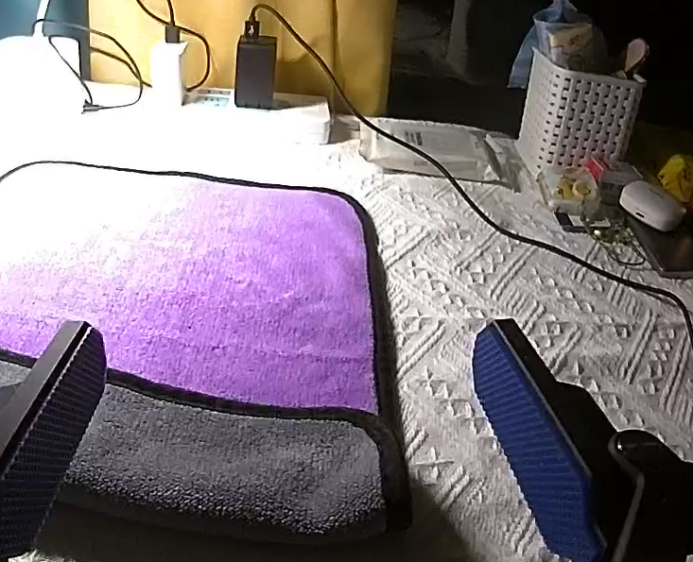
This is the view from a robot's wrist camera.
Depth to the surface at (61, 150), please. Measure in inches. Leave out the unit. 18.1
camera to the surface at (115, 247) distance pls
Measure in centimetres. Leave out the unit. 36.5
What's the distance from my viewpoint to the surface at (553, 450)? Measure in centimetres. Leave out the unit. 8.5
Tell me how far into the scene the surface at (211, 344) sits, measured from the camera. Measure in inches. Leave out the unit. 12.2
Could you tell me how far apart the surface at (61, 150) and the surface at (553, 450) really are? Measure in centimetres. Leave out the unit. 48.9
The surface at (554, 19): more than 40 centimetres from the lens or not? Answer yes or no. yes
